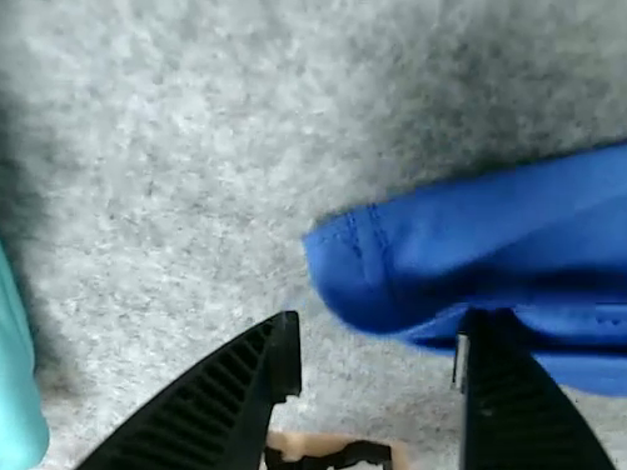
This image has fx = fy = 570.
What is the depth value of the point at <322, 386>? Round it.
It's 19 cm away.
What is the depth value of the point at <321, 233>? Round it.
It's 14 cm away.
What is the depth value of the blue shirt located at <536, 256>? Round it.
It's 14 cm away.
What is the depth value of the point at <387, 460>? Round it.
It's 23 cm away.
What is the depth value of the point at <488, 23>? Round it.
It's 10 cm away.
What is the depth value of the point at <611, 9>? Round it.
It's 10 cm away.
